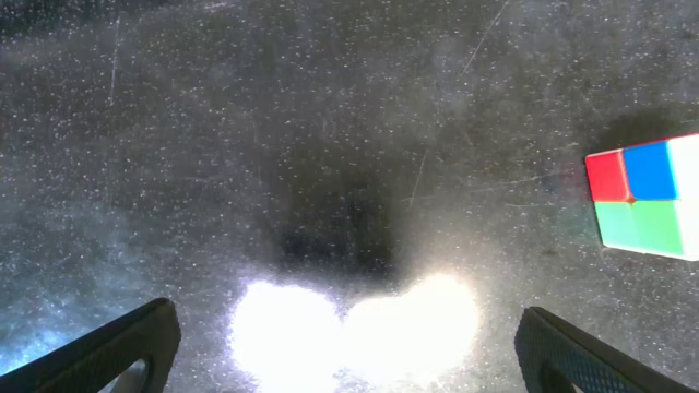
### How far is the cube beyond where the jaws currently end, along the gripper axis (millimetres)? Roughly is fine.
Approximately 82 mm.

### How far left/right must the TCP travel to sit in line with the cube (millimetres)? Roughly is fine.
It comes to 134 mm to the right.

